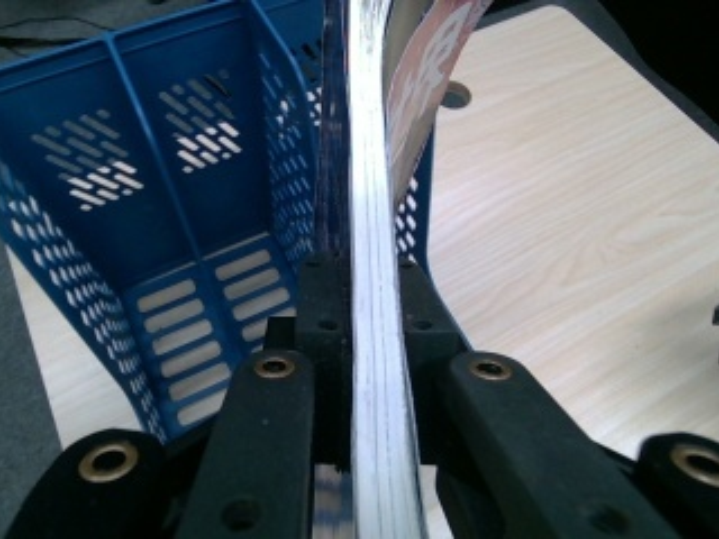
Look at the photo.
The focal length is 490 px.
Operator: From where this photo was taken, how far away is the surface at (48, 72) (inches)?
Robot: 10.1
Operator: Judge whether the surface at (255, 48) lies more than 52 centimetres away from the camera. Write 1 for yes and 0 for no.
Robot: 0
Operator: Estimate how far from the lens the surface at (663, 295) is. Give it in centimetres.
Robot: 53.4
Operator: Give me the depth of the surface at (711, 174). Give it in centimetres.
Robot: 61.4
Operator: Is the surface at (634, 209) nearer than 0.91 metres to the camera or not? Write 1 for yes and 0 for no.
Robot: 1
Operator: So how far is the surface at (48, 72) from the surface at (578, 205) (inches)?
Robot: 20.8
